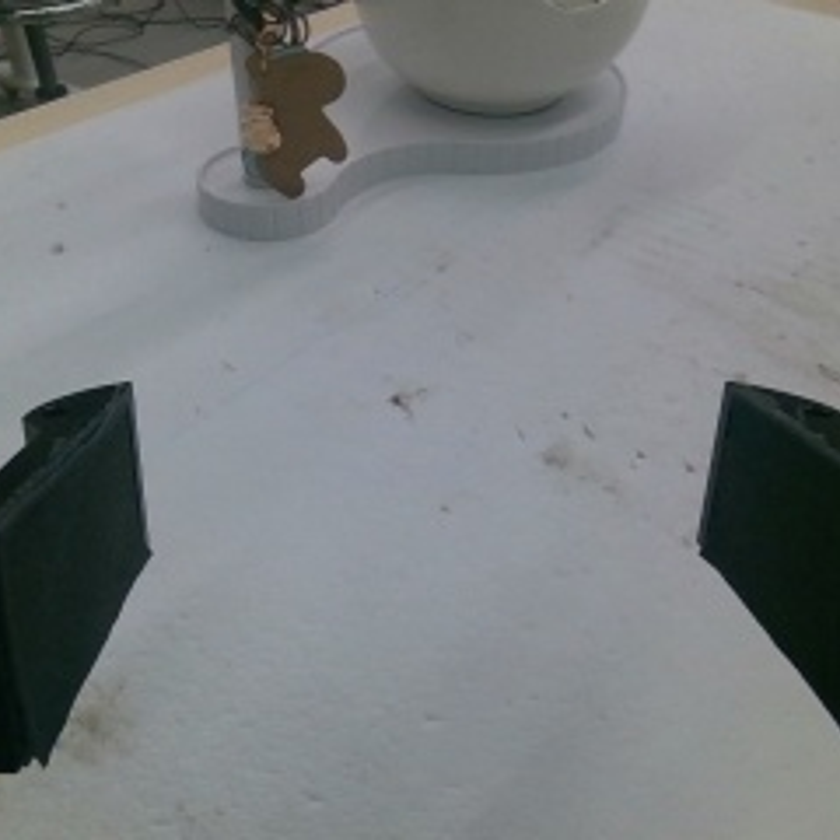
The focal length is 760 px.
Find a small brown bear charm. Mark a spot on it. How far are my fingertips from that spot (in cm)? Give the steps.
Where the fingertips would meet: pixel (422, 470), depth ≈ 11.4 cm
Small brown bear charm: pixel (299, 78), depth ≈ 27.0 cm
Forward = object depth - fingertip depth = 27.0 - 11.4 = 15.6 cm
Right of the fingertips ≈ -3.0 cm
Down from the fingertips ≈ -12.9 cm
Total distance = sqrt(forward^2 + right^2 + down^2) = sqrt(15.6^2 + (-3.0)^2 + (-12.9)^2) = 20.5 cm
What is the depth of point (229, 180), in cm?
31.4
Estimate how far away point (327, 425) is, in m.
0.233
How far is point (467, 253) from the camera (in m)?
0.302
